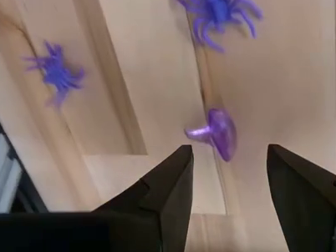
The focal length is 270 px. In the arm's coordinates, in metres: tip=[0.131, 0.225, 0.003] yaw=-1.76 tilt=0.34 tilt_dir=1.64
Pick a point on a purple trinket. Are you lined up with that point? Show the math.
Purple trinket: at (215, 133)
Going straight down, the gripper lands at: (240, 142)
Offset right in the picture ≈ -0.012 m
Offset up in the picture ≈ 0.003 m
Picture right, in the arm's axes = (cos(yaw), sin(yaw)) = (cos(-1.76), sin(-1.76)) = (-0.188, -0.982)
Picture up, in the arm's axes = (-sin(yaw), cos(yaw)) = (0.982, -0.188)
Move = offset right * picture right + offset up * picture up = -0.012 * (-0.188, -0.982) + 0.003 * (0.982, -0.188) = (0.005, 0.011) m
Goal = tip + move = (0.131, 0.225) + (0.005, 0.011) = (0.136, 0.236) m
Length of the move = sqrt(0.005^2 + 0.011^2) = 0.012 m
Lined up (within 0.02 m)? 0.012 < 0.02, so yes
